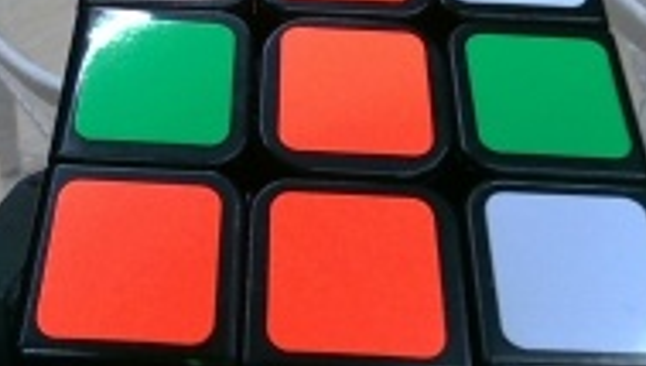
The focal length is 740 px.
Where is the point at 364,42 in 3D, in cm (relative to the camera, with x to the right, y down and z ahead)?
(0.4, -1.6, 8.3)

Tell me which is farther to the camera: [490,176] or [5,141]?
[5,141]

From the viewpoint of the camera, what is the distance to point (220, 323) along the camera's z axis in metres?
0.066

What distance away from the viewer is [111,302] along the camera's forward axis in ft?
0.216

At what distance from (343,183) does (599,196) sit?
2.5cm

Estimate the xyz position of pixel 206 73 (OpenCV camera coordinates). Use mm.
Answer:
(-13, -12, 80)

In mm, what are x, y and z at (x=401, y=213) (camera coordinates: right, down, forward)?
(7, 3, 73)

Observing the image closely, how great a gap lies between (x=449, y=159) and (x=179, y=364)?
34 millimetres

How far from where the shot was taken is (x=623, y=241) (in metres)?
0.074

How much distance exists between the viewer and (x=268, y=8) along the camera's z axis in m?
0.085

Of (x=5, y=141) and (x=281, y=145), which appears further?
(x=5, y=141)

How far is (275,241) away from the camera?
0.070 meters

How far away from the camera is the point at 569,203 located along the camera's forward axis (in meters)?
0.076

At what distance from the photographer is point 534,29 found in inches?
3.38

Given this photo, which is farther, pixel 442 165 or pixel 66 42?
pixel 66 42

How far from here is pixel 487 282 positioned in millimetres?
71

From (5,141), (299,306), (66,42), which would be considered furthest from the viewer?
(66,42)

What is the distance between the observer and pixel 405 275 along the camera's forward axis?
0.229 feet

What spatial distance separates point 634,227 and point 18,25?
401 mm

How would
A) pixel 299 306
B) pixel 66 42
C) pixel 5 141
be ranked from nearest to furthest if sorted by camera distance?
1. pixel 299 306
2. pixel 5 141
3. pixel 66 42
